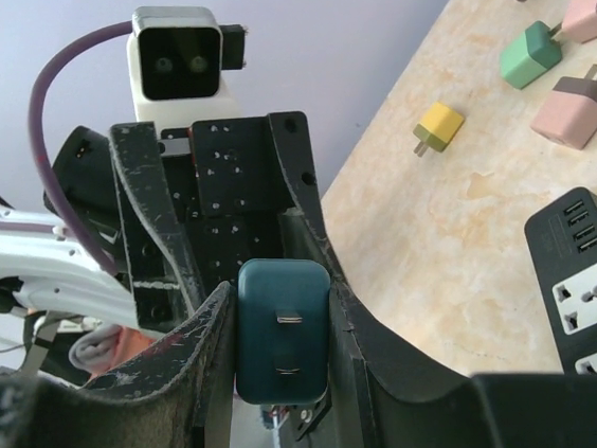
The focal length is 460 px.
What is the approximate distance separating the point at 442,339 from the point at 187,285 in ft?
0.90

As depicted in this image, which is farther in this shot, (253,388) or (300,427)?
(300,427)

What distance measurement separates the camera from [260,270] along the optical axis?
13.0 cm

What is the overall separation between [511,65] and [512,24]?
10.4 cm

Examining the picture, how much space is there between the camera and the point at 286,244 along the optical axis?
234mm

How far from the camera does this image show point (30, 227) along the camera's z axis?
41.5 cm

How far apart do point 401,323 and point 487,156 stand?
179mm

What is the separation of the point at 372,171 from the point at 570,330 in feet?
1.38

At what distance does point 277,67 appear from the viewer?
2.331 ft

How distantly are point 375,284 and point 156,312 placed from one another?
331 millimetres

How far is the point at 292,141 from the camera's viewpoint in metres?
0.24

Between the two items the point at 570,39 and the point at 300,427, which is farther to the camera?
the point at 300,427

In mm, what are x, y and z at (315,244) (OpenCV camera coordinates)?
(8, 9, 198)

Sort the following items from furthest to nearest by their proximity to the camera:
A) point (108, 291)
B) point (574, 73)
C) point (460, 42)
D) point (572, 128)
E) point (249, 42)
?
point (249, 42) > point (460, 42) > point (108, 291) > point (574, 73) > point (572, 128)

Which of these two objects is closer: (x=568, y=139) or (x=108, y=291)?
(x=568, y=139)

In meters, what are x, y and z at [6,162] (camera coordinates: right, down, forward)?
(-0.457, -0.096, 0.714)

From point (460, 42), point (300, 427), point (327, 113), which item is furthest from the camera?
point (327, 113)

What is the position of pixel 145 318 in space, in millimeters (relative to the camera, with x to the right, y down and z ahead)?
(-74, 45, 220)

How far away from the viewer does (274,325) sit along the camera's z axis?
0.422 ft

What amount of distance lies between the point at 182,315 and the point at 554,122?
299 millimetres

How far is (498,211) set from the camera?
1.280 ft

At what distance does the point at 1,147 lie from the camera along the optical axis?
2.305 ft

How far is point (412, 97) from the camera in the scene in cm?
62.9
